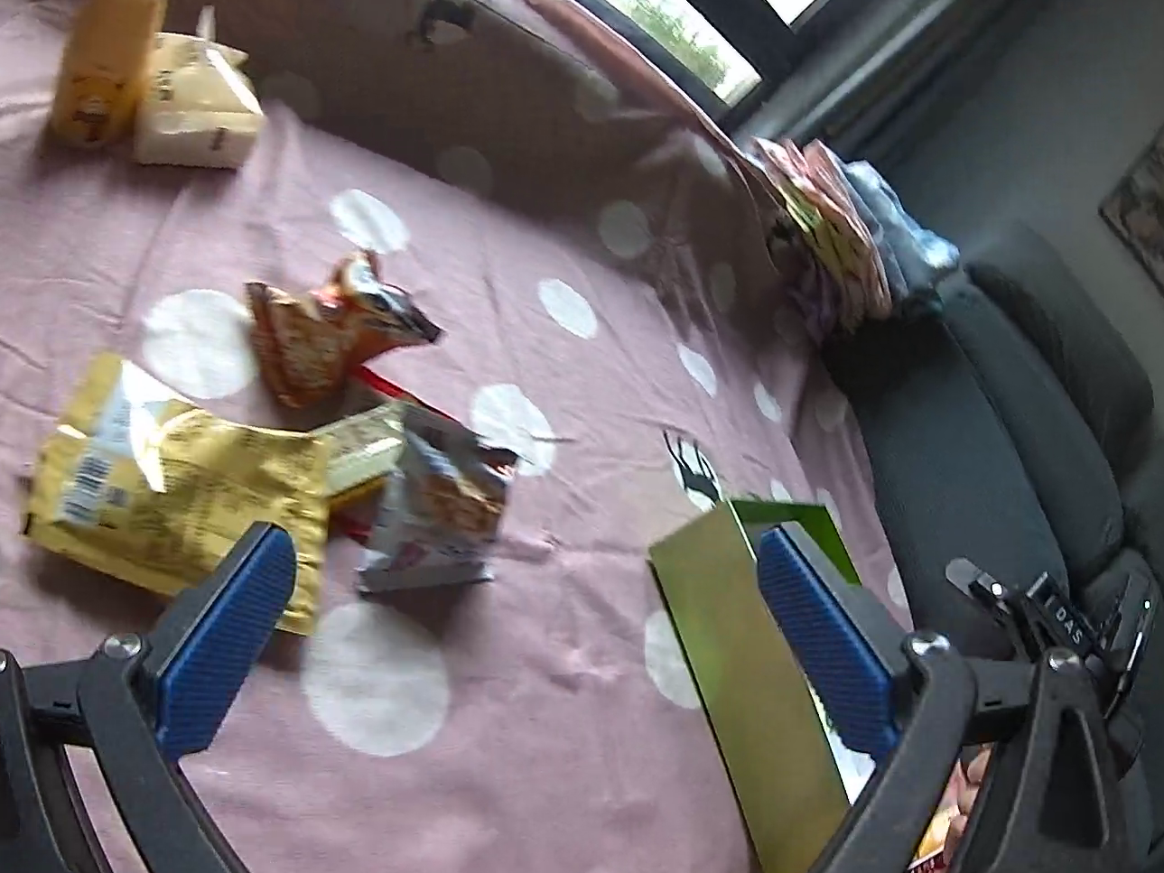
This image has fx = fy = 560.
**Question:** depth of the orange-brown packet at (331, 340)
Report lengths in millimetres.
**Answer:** The depth is 264 mm.

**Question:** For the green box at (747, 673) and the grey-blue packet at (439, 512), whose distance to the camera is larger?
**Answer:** The green box is more distant.

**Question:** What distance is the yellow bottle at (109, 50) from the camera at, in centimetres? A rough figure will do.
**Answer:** The camera is 22 cm from the yellow bottle at (109, 50).

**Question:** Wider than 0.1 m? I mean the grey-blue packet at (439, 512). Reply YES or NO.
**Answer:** NO

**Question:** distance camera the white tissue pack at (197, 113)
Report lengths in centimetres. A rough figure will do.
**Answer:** It's 28 cm away.

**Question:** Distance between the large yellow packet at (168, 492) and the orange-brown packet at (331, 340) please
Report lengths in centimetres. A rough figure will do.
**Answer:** Roughly 12 cm.

